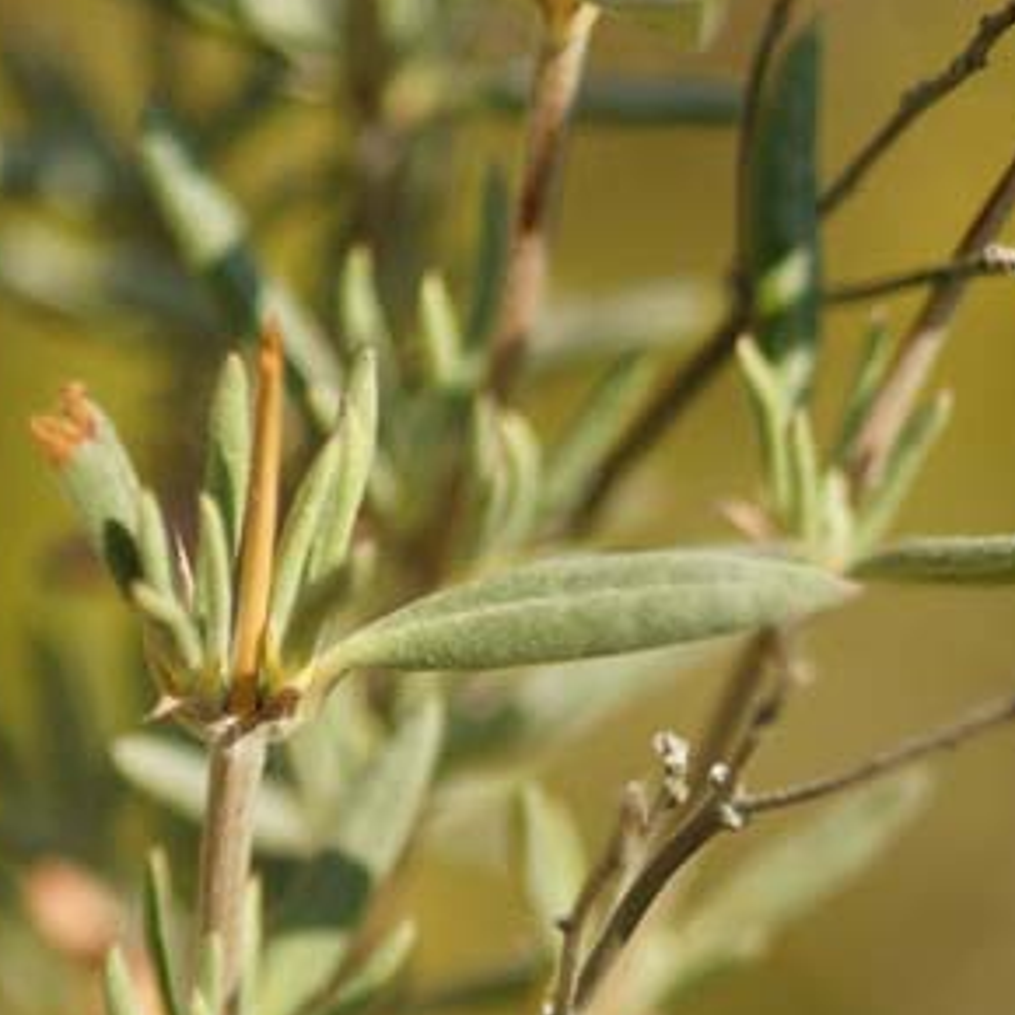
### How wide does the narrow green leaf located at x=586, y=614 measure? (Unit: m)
Just about 0.004 metres.

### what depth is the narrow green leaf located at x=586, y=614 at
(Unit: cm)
Somewhere near 14.3 centimetres.

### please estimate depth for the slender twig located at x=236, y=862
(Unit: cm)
That's 14.4 centimetres.

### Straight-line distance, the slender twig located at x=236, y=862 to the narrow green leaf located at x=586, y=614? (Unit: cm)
Roughly 1.7 centimetres in a straight line.

